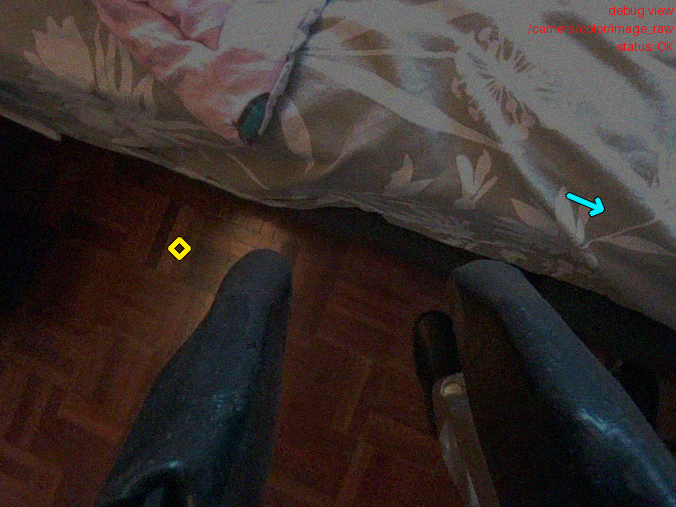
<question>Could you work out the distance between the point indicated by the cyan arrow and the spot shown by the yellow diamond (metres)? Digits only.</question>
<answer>0.651</answer>
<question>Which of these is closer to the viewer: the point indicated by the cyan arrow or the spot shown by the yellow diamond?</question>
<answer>point indicated by the cyan arrow</answer>
